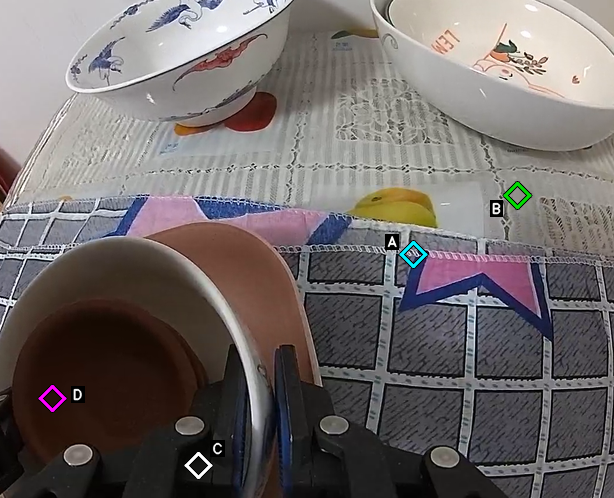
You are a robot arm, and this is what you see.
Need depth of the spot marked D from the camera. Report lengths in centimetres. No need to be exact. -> 10
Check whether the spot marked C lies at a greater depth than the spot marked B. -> no
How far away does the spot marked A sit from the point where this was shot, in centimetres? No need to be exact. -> 17
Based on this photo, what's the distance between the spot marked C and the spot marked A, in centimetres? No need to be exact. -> 14
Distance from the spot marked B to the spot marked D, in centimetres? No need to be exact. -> 24
